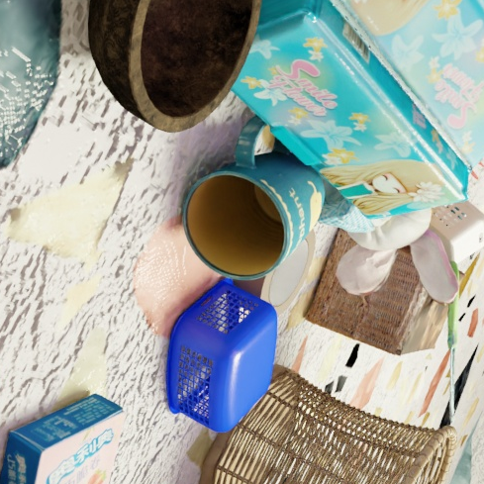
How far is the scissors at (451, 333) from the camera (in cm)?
94.4
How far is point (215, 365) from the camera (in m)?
0.743
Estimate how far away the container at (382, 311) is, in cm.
104.0
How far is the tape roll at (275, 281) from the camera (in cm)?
82.0
